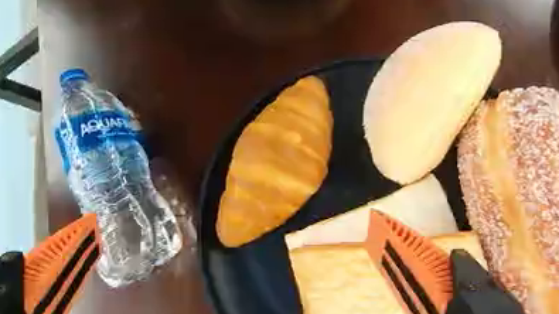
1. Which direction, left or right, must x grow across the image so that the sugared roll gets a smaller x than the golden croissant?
left
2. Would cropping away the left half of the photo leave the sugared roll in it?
yes
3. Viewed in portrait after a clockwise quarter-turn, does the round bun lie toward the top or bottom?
bottom
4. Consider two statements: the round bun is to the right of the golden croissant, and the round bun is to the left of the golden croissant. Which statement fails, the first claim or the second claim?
the second claim
